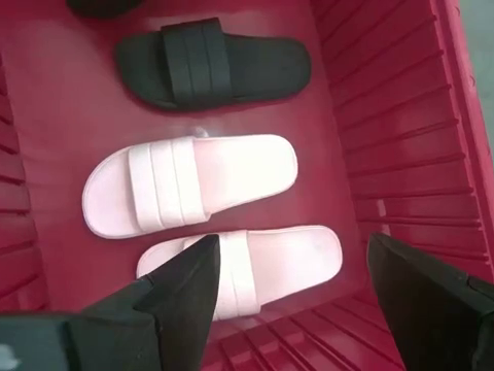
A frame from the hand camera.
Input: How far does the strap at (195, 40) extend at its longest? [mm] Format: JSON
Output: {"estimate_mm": 98}
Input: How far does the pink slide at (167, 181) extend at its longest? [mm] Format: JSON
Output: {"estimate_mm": 252}
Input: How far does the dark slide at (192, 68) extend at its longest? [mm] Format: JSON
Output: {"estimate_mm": 239}
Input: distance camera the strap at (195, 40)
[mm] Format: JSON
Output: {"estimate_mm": 384}
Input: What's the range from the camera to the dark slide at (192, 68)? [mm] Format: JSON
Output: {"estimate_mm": 381}
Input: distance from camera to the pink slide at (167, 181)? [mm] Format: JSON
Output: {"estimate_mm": 354}
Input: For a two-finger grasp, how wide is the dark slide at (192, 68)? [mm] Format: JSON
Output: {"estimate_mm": 100}
